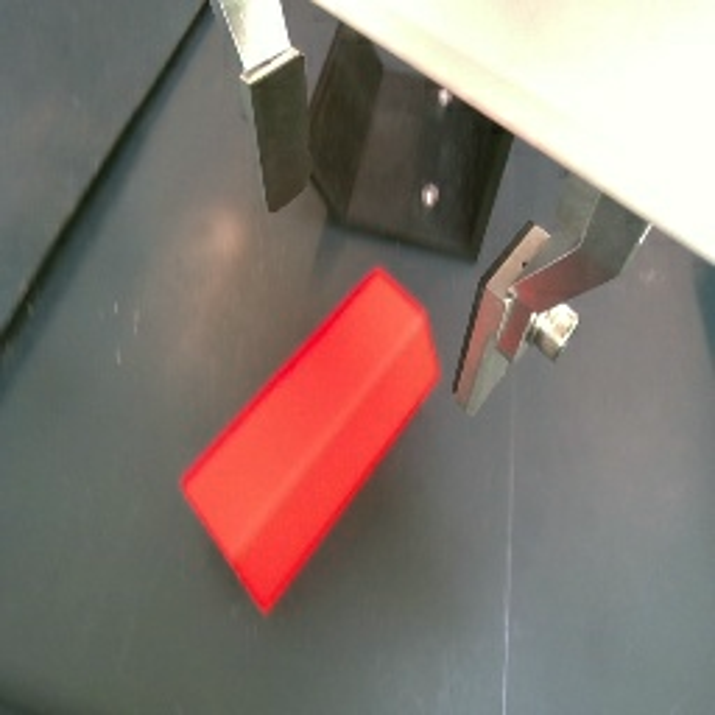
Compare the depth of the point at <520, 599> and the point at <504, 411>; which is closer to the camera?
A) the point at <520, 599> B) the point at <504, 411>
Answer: A
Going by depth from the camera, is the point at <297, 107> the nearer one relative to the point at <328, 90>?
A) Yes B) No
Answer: A
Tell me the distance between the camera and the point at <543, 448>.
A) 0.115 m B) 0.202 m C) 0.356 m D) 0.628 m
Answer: B
